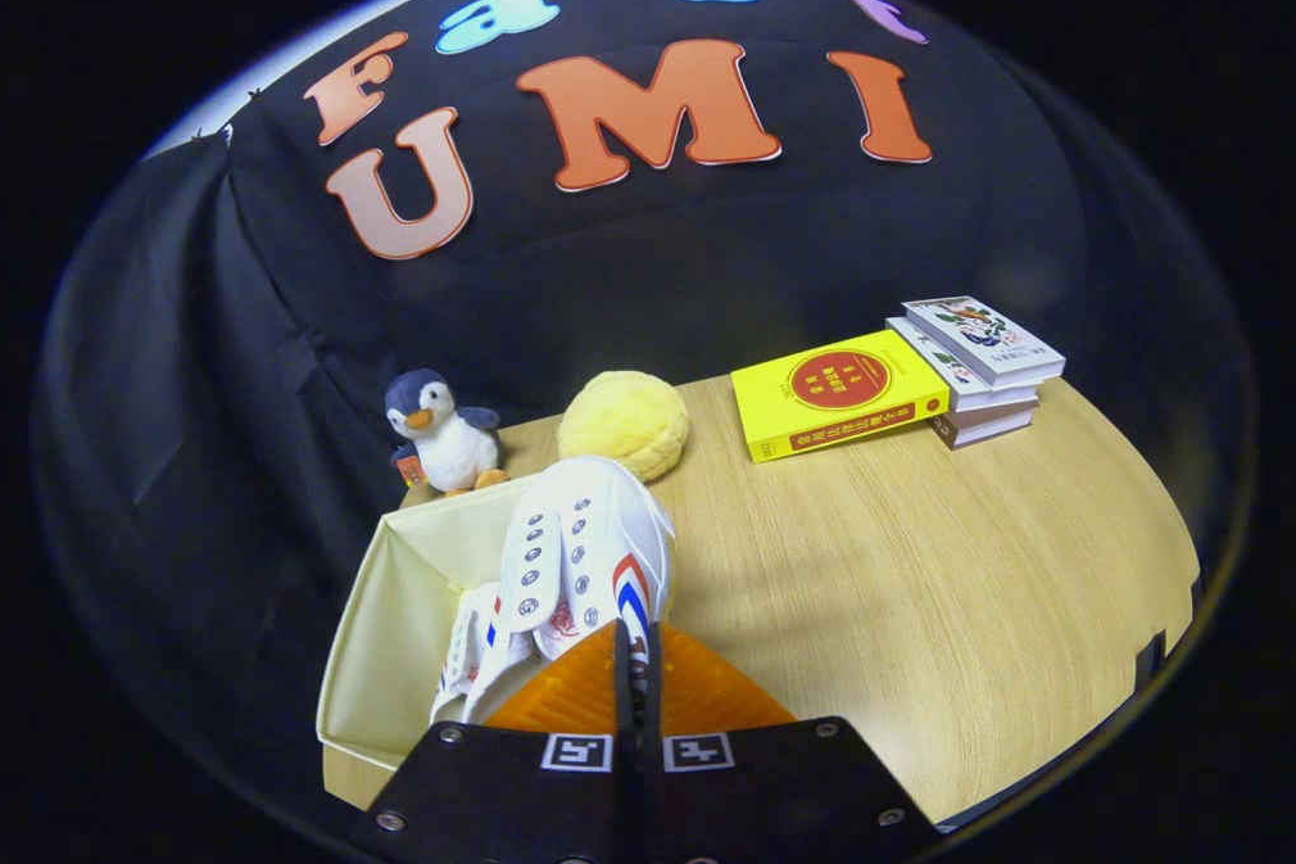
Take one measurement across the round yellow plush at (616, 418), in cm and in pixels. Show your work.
Real size ~ 15.0 cm
Opposite edges: (569, 406), (686, 438)
Size in the image = sqrt((686 - 569)**2 + (438 - 406)**2) = 121 px
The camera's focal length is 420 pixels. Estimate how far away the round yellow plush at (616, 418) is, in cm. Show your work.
Depth = focal length * real size / size in the image = 420 * 15.0 / 121 = 52.1 cm
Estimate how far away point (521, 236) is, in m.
0.614
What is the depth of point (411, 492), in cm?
65.6
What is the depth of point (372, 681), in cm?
23.6
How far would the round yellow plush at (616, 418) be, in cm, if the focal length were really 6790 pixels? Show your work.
Depth = focal length * real size / size in the image = 6790 * 15.0 / 121 = 841.7 cm
